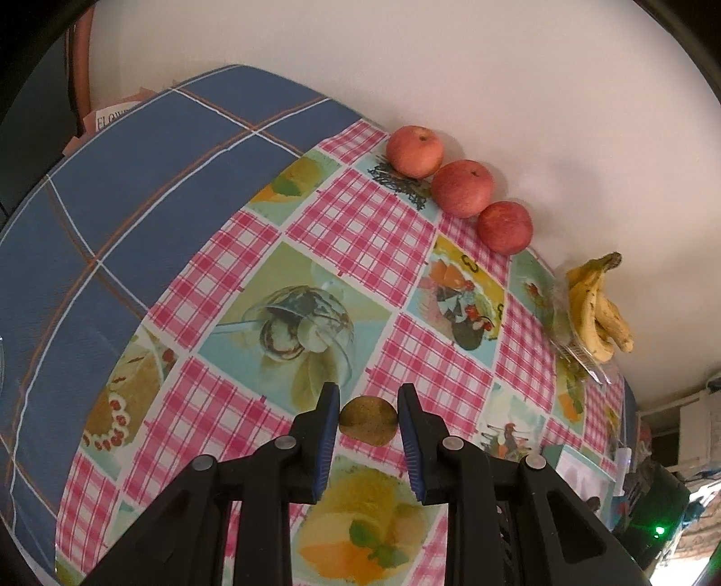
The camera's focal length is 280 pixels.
**Question:** camera to the point at (373, 272) longer than camera to the point at (326, 83)?
(1) Yes (2) No
**Answer:** (2)

**Question:** Let me know the depth of the point at (404, 489).
(1) 42 cm (2) 19 cm (3) 91 cm (4) 198 cm
**Answer:** (2)

**Question:** Need depth of the point at (394, 386) from the camera.
(1) 2 cm (2) 10 cm (3) 22 cm (4) 5 cm
**Answer:** (3)

**Question:** Which is closer: the point at (399, 257), the point at (227, 389)?
(1) the point at (227, 389) (2) the point at (399, 257)
**Answer:** (1)

